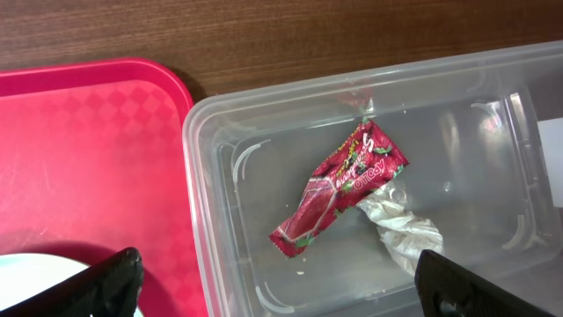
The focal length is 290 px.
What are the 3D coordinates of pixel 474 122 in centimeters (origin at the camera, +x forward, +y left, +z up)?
(28.8, -19.9, 3.5)

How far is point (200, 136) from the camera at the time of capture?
5.81 inches

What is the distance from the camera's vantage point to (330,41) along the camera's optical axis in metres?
0.27

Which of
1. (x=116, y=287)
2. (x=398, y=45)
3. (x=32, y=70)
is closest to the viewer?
(x=116, y=287)

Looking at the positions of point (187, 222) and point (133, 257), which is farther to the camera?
point (187, 222)

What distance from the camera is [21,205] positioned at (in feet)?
0.72

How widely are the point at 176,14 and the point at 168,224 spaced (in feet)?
0.60

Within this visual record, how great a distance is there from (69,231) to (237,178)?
13.7 centimetres

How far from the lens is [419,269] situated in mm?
93

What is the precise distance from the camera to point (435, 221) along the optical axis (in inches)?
10.78

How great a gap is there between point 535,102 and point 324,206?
250 mm

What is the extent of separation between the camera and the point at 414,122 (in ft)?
0.91

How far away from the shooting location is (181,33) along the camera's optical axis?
0.25 metres

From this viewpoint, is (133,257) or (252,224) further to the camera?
(252,224)

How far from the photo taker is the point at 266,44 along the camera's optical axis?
26.3cm

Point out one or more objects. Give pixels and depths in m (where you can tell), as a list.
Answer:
- red wrapper [339, 189]: 0.242 m
- clear tub [211, 131]

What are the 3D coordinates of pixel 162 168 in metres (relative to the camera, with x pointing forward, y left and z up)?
(0.237, 0.097, -0.009)

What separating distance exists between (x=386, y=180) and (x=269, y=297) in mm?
142
